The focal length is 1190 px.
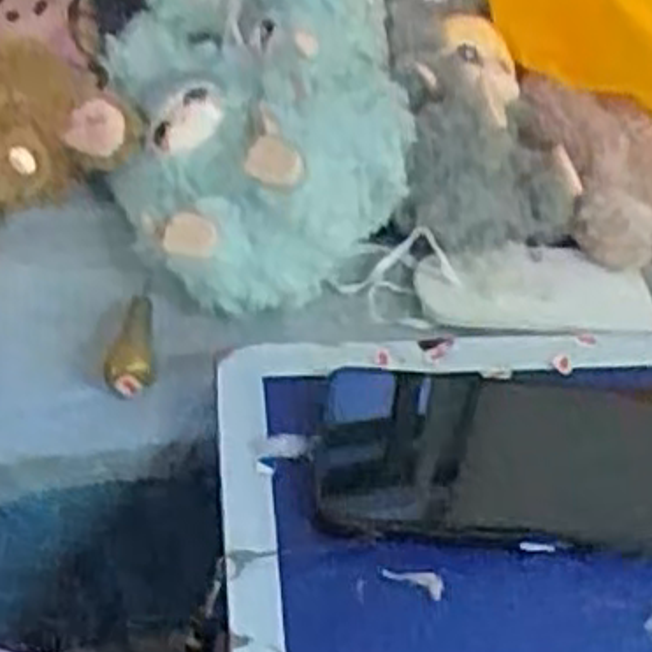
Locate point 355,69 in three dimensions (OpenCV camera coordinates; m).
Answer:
(0.014, -0.115, 0.564)

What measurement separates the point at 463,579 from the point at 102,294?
229 millimetres

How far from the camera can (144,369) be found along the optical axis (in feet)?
1.648

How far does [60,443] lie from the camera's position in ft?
1.628

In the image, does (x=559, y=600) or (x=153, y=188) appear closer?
(x=559, y=600)

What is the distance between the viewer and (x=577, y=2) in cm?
64.6

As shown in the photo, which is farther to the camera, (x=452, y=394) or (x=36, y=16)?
(x=36, y=16)

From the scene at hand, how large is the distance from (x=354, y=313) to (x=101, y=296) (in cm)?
11.8

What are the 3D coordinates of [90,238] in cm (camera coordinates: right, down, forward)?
(-11.4, -4.1, 59.3)

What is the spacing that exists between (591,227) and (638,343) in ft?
0.251

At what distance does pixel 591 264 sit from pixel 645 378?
0.320 feet

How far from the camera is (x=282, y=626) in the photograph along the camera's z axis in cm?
40.8

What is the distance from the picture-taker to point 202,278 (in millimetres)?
534

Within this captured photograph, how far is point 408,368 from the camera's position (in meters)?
0.495

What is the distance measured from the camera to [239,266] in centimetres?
53.3

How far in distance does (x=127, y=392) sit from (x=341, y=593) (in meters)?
0.143

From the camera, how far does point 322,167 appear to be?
524 mm

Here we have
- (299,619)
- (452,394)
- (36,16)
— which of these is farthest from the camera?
(36,16)

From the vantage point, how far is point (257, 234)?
52.7 centimetres

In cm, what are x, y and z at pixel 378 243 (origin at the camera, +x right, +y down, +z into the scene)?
(2.5, -3.9, 58.2)

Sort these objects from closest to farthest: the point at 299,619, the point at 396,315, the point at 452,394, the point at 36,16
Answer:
the point at 299,619 < the point at 452,394 < the point at 396,315 < the point at 36,16

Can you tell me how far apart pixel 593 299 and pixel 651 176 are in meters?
0.077

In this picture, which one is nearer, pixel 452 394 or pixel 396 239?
pixel 452 394
